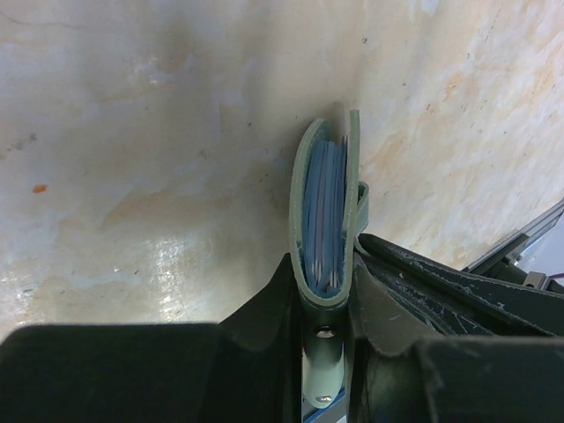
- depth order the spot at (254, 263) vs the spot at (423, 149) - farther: spot at (423, 149)
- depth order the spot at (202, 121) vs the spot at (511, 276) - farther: spot at (511, 276)
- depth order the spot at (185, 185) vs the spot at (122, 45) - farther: spot at (185, 185)
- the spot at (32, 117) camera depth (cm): 9
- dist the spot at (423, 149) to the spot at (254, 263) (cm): 11
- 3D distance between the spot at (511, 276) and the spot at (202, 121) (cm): 46
